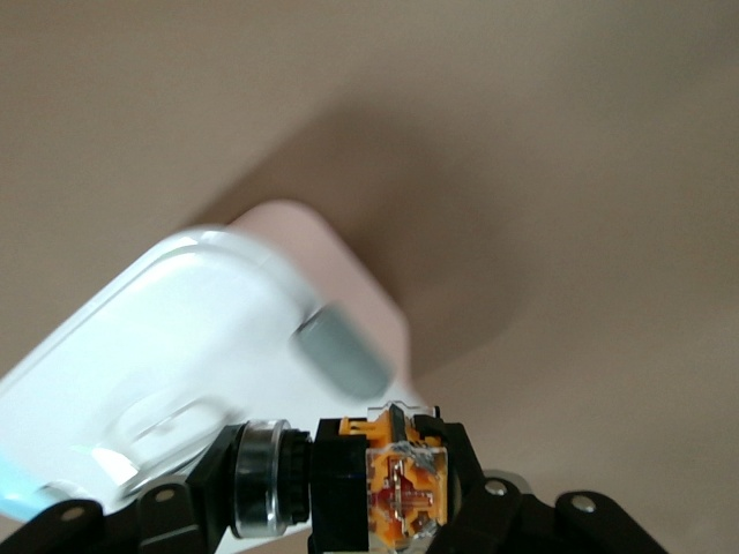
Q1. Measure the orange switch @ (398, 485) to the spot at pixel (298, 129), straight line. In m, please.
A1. 0.297 m

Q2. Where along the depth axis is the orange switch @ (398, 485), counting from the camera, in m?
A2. 0.128 m

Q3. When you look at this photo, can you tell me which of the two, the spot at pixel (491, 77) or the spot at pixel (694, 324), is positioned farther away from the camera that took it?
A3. the spot at pixel (694, 324)

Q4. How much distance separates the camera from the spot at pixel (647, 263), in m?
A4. 0.368 m

